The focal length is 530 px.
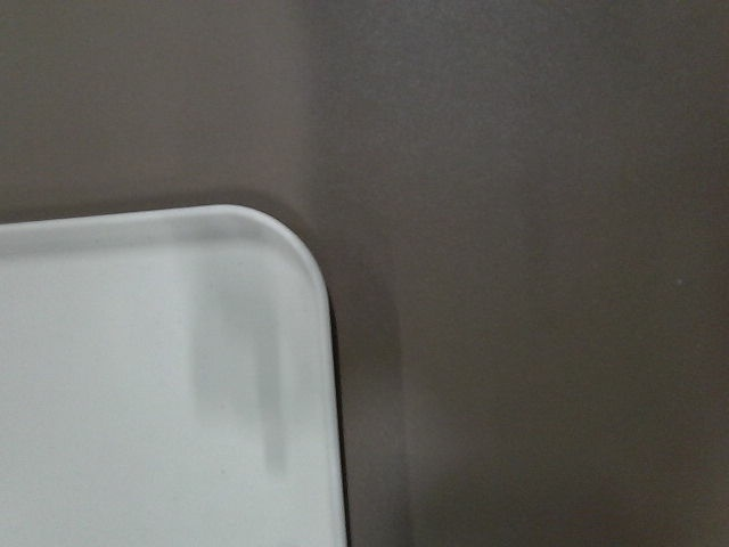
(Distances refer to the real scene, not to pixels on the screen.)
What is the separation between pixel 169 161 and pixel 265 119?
0.039 meters

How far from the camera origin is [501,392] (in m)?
0.171

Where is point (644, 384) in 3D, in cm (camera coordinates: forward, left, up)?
(16.4, -8.6, -3.5)

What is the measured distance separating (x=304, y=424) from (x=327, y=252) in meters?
0.059

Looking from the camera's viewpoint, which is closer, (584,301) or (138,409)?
(584,301)

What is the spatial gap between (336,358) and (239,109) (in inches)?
3.59

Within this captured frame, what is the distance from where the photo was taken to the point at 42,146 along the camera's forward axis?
19.6 cm

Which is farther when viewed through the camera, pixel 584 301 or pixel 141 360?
pixel 141 360

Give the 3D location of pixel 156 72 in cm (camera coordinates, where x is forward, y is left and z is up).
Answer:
(18.5, 7.4, 7.0)

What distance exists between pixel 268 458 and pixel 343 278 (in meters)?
0.068

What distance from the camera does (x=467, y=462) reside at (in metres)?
0.174

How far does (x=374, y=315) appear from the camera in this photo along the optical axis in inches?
6.96

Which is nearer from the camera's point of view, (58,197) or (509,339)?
(509,339)

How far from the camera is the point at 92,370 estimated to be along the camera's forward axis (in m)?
0.191

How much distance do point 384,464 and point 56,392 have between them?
12.3 centimetres

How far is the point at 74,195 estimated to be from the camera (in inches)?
7.66

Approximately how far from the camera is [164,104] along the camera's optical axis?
0.608ft

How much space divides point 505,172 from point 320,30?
0.251 ft

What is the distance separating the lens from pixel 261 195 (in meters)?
0.181

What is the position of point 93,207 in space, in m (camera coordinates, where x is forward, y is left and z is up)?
(0.193, 0.100, 0.023)

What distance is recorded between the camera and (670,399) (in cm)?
16.3
